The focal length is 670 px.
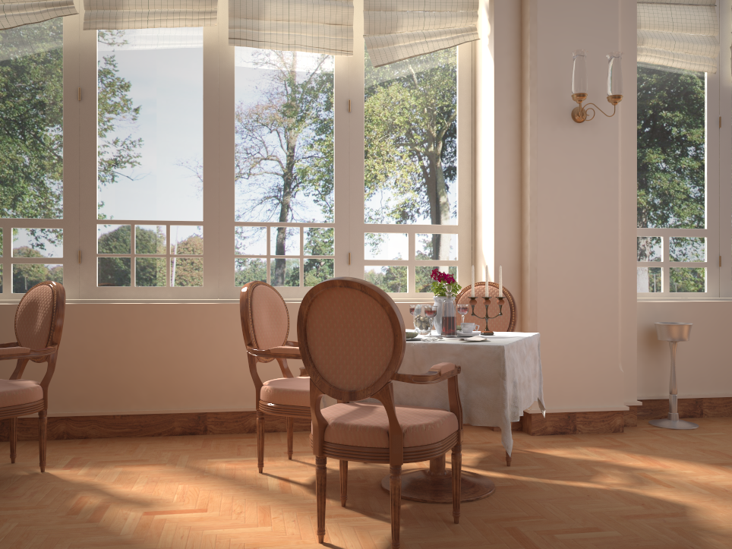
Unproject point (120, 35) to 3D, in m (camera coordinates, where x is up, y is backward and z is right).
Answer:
(1.48, -4.18, -1.52)

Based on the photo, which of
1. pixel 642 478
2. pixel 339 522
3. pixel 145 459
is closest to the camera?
pixel 339 522

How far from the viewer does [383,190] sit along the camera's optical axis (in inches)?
175

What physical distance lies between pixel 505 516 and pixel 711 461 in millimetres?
1504

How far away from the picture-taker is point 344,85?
4411 millimetres

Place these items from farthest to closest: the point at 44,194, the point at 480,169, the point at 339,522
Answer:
1. the point at 480,169
2. the point at 44,194
3. the point at 339,522

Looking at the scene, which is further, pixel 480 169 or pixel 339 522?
pixel 480 169

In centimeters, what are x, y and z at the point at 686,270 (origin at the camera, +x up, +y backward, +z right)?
(3, -482, 228)

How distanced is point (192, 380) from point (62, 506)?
1.39 m

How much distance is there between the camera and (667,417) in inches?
181

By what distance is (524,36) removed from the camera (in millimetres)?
4214

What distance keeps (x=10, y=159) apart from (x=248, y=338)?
2.05 metres

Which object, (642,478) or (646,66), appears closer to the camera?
(642,478)

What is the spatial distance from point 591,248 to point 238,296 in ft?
7.27

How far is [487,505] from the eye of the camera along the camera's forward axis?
9.04ft

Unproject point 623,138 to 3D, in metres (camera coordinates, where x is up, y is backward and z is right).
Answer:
(0.87, -4.36, 1.66)

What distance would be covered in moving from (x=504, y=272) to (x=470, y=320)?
1.65ft

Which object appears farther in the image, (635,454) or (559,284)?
(559,284)

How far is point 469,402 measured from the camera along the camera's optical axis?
101 inches

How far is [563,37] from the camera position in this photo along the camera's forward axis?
13.6ft

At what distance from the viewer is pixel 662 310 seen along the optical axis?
15.1 feet

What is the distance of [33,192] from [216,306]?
4.27 feet

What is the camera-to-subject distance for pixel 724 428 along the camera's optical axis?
428 centimetres
